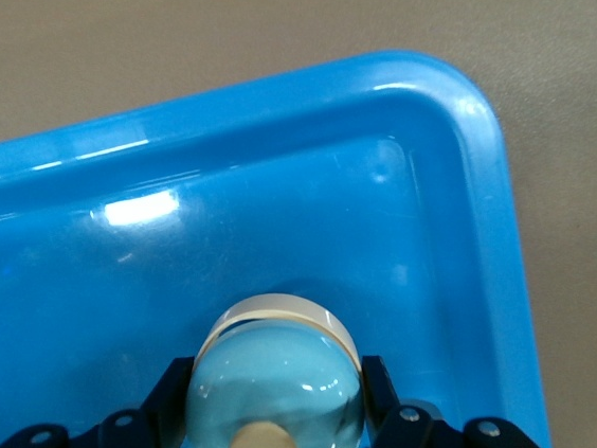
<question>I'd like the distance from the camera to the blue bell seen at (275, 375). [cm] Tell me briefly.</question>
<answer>Measured from the camera, the blue bell seen at (275, 375) is 12.1 cm away.</answer>
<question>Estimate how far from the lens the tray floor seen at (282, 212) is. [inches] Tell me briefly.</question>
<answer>In camera coordinates, the tray floor seen at (282, 212) has a depth of 6.6 in.</answer>
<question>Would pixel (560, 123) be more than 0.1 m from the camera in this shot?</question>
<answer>yes</answer>
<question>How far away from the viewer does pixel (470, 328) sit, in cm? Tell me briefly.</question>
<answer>Along the camera's viewing axis, pixel (470, 328) is 14.9 cm out.</answer>
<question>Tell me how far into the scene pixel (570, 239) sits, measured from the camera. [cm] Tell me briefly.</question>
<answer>The distance from the camera to pixel (570, 239) is 16.1 cm.</answer>
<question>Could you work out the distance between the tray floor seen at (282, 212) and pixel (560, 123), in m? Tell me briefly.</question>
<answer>A string stretched from the tray floor seen at (282, 212) to pixel (560, 123) would measure 0.114 m.</answer>
